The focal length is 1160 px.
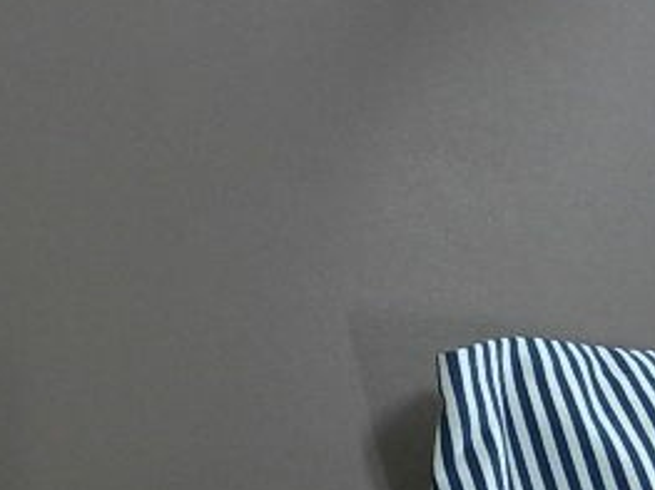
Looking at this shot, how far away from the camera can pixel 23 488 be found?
0.953ft

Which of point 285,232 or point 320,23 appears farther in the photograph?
point 320,23

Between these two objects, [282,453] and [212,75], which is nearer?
[282,453]

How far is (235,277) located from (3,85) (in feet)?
0.281

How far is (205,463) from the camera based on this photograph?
0.305 meters

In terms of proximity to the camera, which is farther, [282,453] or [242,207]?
[242,207]

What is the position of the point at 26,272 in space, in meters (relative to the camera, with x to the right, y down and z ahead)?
(-0.081, 0.007, 0.311)

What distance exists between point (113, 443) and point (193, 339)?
0.036 m

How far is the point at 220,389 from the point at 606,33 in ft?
0.596

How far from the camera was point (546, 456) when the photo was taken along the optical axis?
32.3 cm

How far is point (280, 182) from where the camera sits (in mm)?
340

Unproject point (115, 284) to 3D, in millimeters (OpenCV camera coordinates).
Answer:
(-58, 11, 316)

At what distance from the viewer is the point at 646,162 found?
377 millimetres

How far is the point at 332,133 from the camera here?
13.81 inches

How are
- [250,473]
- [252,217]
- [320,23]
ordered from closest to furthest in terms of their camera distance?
[250,473], [252,217], [320,23]

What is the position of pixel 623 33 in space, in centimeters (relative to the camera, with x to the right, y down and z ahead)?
(9.9, -7.1, 39.3)

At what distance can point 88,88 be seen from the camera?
0.335 m

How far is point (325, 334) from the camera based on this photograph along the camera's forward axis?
32.7 centimetres

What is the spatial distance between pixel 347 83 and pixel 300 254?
6.0 centimetres

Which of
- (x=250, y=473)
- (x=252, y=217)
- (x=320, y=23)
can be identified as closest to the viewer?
(x=250, y=473)

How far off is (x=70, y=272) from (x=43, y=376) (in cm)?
3.0

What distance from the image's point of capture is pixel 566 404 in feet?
1.073

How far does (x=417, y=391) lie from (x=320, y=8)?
4.91 inches
